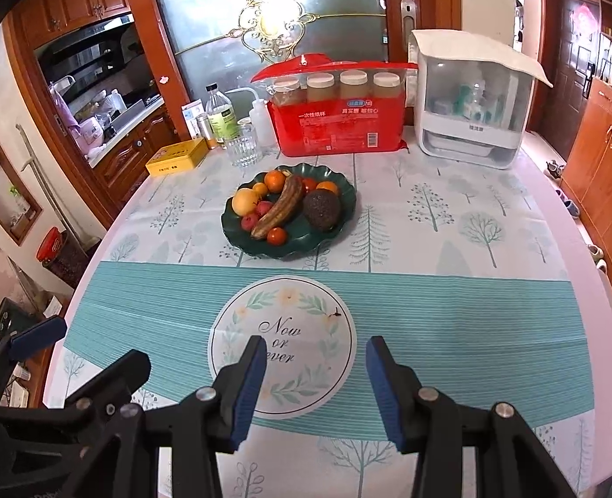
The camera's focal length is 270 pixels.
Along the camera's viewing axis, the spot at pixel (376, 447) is 23.2 cm out.
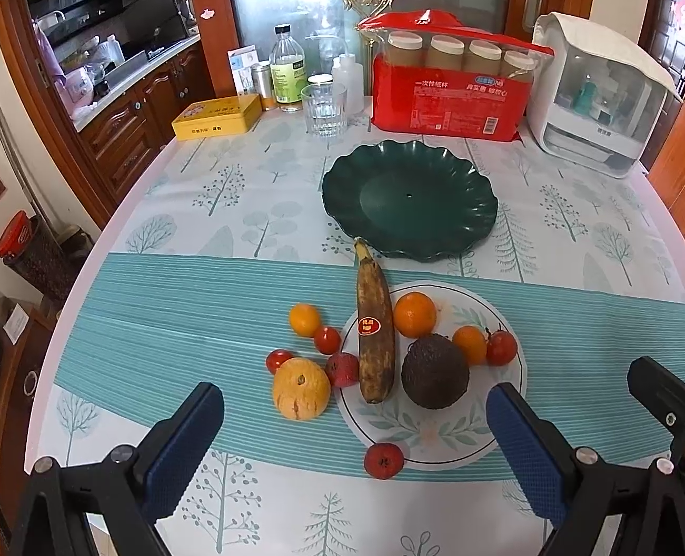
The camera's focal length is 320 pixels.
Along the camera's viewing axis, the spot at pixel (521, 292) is 35.3 cm out.
